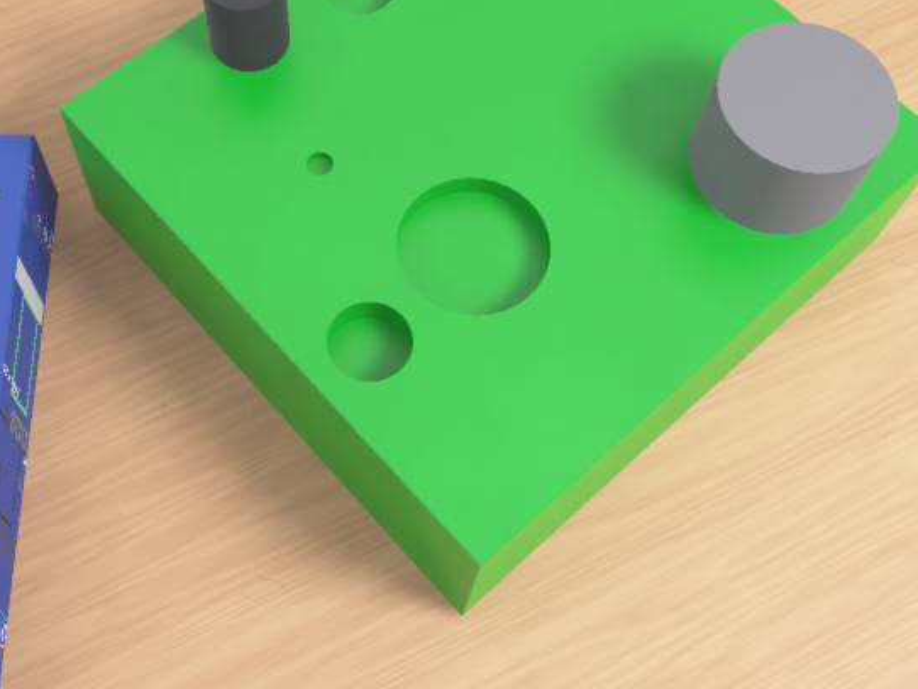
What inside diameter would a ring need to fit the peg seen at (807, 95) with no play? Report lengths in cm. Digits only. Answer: 4.8
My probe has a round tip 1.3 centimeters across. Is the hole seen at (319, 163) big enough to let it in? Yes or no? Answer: No
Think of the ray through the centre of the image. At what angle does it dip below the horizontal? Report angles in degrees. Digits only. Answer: 67
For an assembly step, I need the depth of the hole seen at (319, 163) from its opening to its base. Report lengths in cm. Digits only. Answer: 0.3
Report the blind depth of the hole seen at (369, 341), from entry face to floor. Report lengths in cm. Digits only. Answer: 1.1
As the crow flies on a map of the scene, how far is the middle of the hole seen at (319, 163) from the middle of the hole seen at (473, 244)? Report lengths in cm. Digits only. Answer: 5.1
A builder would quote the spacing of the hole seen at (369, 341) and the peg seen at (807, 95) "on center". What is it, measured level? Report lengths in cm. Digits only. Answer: 13.1
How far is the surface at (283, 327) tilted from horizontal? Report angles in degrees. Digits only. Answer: 0
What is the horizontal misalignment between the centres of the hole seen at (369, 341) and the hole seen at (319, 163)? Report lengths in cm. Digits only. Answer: 5.8
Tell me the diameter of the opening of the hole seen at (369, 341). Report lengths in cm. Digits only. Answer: 2.4
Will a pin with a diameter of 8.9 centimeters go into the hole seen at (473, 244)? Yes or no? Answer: No
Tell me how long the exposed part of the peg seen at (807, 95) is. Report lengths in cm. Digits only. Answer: 3.4
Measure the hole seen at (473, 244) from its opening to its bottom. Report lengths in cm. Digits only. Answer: 0.8
